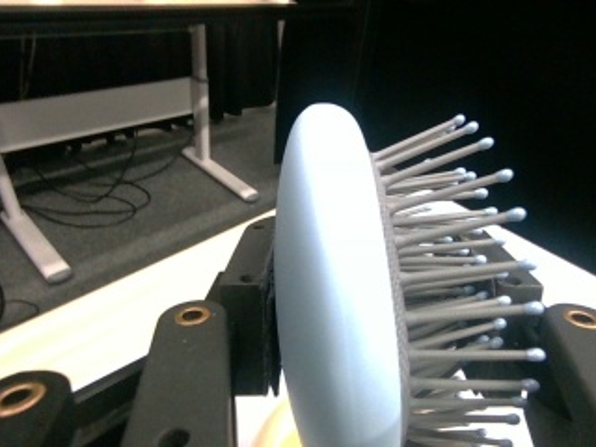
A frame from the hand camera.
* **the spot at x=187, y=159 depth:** 6.2 ft
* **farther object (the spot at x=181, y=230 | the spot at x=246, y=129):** The spot at x=246, y=129
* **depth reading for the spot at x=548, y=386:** 0.2 ft
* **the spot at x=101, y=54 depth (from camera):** 4.9 ft
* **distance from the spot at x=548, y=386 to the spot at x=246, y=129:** 7.2 ft
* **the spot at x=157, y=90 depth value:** 5.1 ft
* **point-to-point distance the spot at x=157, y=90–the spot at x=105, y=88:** 0.6 ft
